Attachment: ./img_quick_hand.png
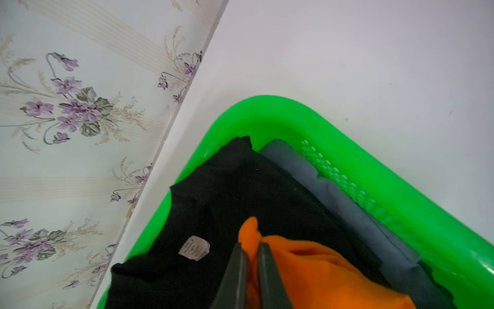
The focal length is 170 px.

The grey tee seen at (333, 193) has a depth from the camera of 166 mm.
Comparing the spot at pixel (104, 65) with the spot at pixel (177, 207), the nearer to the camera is the spot at pixel (177, 207).
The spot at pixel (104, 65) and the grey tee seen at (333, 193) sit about 323 mm from each other.
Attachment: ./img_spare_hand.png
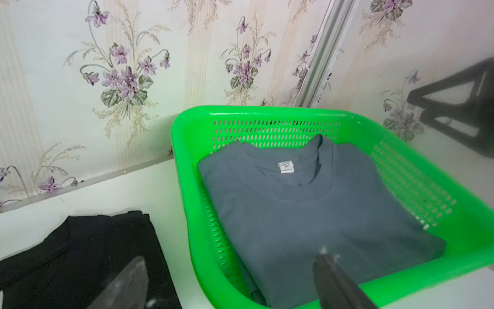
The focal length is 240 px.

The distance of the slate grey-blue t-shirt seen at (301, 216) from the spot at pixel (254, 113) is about 151 mm.
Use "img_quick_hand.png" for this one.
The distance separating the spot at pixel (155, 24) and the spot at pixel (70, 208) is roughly 315 mm.
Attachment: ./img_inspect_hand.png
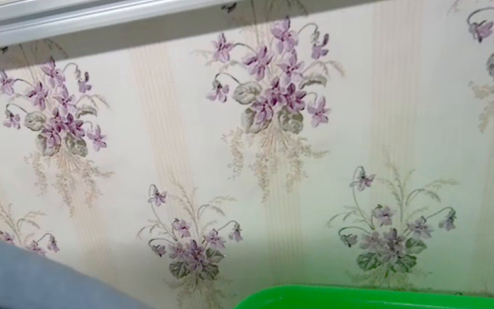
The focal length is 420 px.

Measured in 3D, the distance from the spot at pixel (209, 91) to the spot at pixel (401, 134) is 186 mm.
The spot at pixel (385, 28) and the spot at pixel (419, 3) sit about 29 mm from each other.
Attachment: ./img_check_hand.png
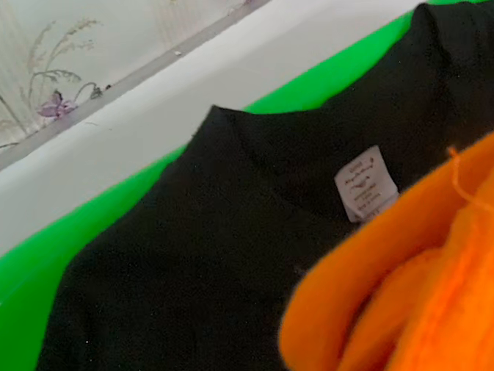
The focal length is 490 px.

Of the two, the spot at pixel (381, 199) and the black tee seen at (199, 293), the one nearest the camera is the black tee seen at (199, 293).
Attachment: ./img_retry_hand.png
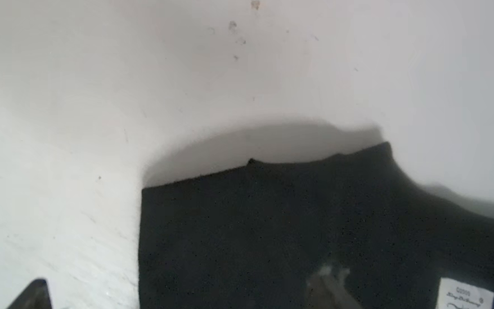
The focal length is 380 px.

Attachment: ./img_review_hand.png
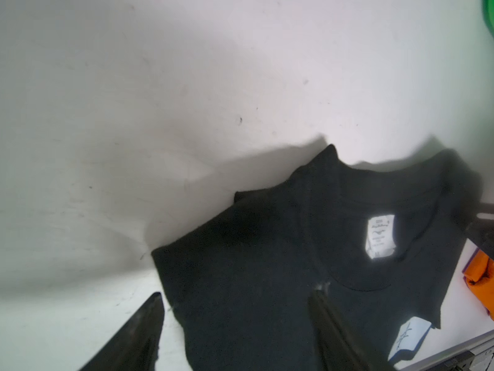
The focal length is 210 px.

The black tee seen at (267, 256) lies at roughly 127 mm from the camera.
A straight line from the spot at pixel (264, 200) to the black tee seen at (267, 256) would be 33 mm long.
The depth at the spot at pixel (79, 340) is 101 mm.
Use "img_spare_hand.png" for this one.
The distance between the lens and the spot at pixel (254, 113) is 354 mm.
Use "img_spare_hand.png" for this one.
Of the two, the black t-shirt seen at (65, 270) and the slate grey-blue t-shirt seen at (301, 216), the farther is the slate grey-blue t-shirt.
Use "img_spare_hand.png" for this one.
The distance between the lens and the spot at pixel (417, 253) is 322 mm.
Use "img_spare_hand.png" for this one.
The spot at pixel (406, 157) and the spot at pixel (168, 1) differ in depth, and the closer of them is the spot at pixel (168, 1).
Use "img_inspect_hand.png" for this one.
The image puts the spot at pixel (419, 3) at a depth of 381 mm.
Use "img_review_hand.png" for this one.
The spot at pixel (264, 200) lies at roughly 119 mm from the camera.
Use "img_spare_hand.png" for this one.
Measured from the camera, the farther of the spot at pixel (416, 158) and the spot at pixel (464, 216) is the spot at pixel (416, 158).
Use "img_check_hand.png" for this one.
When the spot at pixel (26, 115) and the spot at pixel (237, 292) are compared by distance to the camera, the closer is the spot at pixel (237, 292).
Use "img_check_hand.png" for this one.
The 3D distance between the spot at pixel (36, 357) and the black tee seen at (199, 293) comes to 58 mm.
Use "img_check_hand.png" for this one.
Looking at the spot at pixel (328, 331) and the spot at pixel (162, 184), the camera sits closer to the spot at pixel (328, 331).
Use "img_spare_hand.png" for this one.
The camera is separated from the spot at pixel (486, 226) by 300 mm.
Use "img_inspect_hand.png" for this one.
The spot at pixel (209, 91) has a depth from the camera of 419 mm.
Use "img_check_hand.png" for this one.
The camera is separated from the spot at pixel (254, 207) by 192 mm.
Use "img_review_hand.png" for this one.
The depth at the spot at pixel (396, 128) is 161 mm.
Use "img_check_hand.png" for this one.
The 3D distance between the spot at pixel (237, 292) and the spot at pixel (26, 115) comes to 234 mm.
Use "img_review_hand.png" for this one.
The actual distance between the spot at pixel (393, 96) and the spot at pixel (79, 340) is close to 234 mm.
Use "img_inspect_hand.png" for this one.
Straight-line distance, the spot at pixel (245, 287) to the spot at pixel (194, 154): 170 mm.
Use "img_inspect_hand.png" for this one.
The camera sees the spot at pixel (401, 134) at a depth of 423 mm.
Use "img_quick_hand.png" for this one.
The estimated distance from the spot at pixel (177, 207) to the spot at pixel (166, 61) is 239 mm.
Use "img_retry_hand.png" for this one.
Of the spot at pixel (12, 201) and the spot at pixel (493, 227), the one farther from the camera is the spot at pixel (493, 227).
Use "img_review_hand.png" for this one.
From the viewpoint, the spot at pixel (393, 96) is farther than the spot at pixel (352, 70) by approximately 21 mm.
